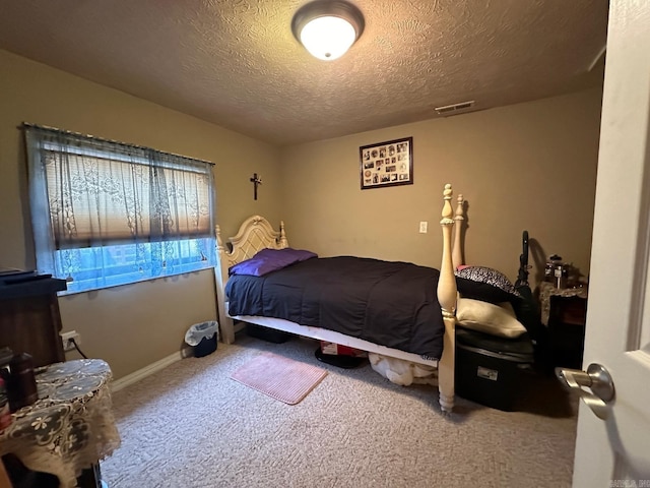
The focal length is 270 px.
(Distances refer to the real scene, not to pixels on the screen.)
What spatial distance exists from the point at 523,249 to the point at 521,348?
114 centimetres

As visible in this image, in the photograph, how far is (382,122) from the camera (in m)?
3.00

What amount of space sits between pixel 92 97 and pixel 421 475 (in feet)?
10.5

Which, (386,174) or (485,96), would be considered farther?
(386,174)

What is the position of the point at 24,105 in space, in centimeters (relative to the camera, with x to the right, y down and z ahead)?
(-188, -87, 167)

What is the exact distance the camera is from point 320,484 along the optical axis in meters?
1.32

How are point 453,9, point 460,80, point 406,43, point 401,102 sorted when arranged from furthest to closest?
point 401,102
point 460,80
point 406,43
point 453,9

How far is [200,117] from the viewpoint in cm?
266

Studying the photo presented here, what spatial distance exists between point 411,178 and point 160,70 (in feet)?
8.26

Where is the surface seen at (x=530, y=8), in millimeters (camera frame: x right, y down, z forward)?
(1060, -1212, 1375)

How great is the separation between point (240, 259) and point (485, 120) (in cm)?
299

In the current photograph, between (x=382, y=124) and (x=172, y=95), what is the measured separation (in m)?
2.11

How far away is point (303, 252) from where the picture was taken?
3.39 meters

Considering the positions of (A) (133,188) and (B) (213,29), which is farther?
(A) (133,188)

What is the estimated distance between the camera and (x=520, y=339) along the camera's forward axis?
174cm

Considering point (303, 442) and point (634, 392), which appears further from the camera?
point (303, 442)

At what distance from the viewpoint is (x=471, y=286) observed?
7.01ft

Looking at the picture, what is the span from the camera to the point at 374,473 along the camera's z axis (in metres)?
1.37

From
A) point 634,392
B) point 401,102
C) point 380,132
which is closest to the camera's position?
point 634,392

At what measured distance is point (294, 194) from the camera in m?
3.90

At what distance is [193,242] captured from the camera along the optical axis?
2689mm

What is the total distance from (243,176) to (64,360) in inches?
97.0

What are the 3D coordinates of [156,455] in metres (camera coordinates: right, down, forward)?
(-0.94, 1.19, 1.50)
